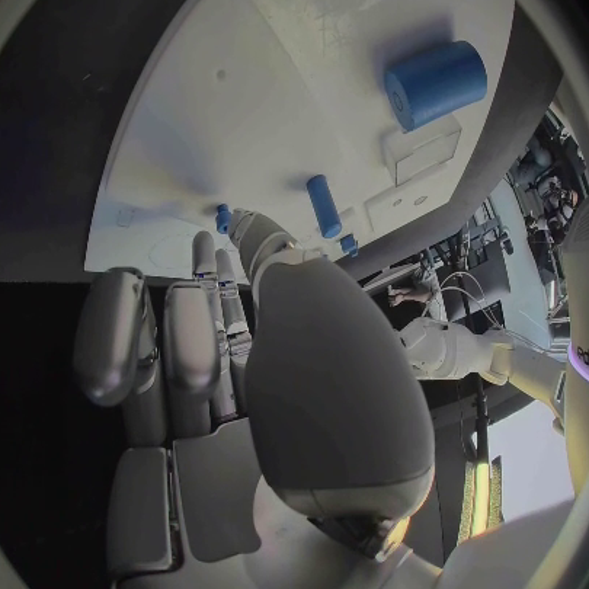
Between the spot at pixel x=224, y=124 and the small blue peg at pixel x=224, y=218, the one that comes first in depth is the spot at pixel x=224, y=124.
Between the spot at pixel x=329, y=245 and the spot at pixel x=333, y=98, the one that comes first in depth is the spot at pixel x=333, y=98.
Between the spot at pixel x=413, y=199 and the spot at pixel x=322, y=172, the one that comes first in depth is the spot at pixel x=322, y=172.
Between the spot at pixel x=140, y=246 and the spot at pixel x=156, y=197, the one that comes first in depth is the spot at pixel x=156, y=197.
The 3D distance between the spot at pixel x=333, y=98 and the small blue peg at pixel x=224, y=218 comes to 10 cm.
